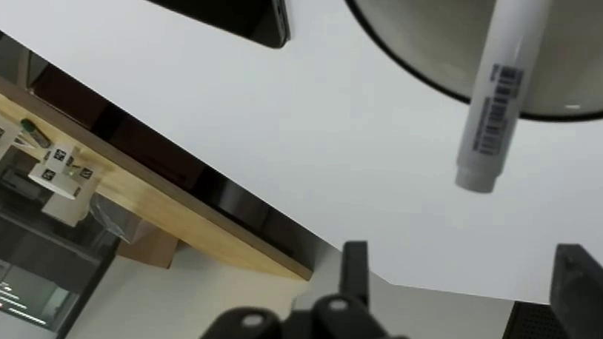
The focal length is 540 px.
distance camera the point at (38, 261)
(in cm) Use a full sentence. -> Seen from the camera, the point at (38, 261) lies at a depth of 405.6 cm.
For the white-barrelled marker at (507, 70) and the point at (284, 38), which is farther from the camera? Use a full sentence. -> Of the white-barrelled marker at (507, 70) and the point at (284, 38), the one sitting further away is the point at (284, 38).
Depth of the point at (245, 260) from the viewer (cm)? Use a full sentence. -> Relative to the camera, the point at (245, 260) sits at a depth of 164.6 cm.
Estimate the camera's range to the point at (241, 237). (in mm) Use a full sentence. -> Along the camera's viewing axis, the point at (241, 237) is 1404 mm out.
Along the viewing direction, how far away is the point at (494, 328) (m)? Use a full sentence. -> The distance between the lens and the point at (494, 328) is 0.971 m.
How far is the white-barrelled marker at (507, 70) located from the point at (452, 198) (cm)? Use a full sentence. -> The estimated distance from the point at (452, 198) to the white-barrelled marker at (507, 70) is 31.3 cm.
